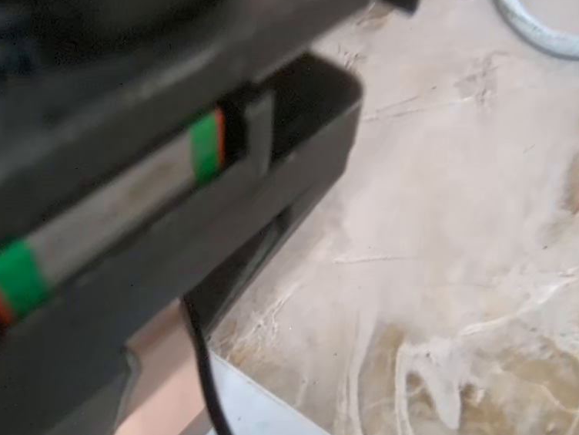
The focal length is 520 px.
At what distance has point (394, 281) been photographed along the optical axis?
18.5cm

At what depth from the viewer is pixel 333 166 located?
85 millimetres

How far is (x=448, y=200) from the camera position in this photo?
0.660 ft

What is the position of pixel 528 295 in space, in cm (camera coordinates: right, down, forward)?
(7.7, 2.5, 17.0)

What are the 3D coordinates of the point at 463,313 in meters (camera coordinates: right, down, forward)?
(0.057, 0.031, 0.171)

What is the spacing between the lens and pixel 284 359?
0.583 ft

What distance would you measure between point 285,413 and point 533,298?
0.287 feet

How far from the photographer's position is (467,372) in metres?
0.159

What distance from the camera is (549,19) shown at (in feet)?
0.805

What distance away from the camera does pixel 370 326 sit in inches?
6.97

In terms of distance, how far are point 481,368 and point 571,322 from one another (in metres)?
0.030

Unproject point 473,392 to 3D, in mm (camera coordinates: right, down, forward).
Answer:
(56, 51, 154)

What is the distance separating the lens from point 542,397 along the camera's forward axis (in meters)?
0.149

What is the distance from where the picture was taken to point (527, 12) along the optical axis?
25.2 cm
